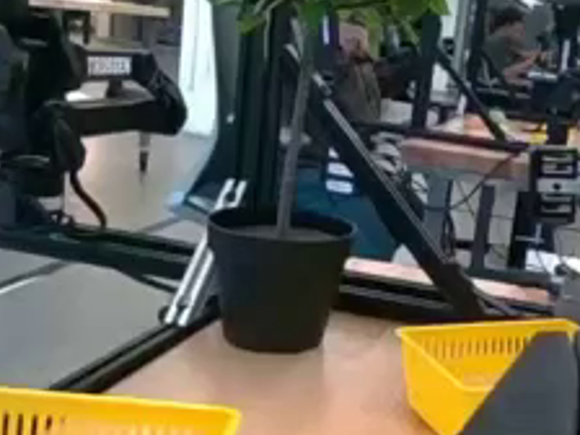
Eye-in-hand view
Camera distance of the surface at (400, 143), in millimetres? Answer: I'd estimate 2256 mm.
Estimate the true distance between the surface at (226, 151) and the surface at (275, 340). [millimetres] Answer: Estimated: 242 mm.
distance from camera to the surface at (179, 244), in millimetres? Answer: Its depth is about 915 mm.
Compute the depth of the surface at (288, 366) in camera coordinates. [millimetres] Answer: 676 mm or so.
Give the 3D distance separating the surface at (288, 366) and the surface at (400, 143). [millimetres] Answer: Somewhere around 1639 mm.
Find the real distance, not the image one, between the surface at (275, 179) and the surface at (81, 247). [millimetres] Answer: Roughly 250 mm in a straight line.
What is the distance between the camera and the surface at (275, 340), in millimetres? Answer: Maybe 696 mm.
